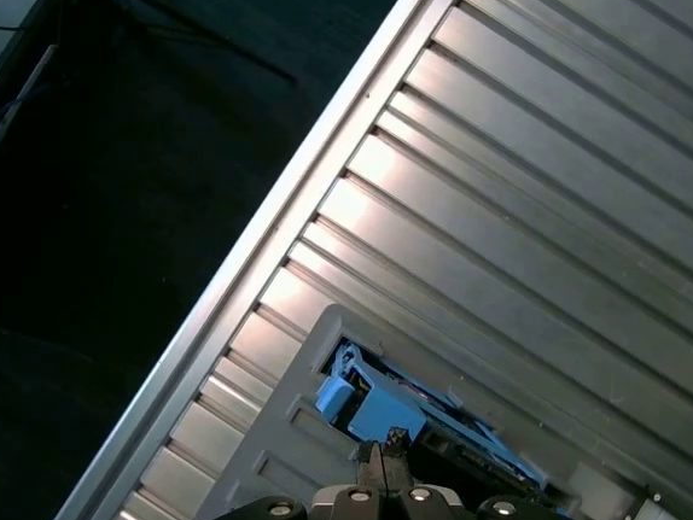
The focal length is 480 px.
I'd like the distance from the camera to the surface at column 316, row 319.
The depth is 355 mm.
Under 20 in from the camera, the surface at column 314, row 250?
yes
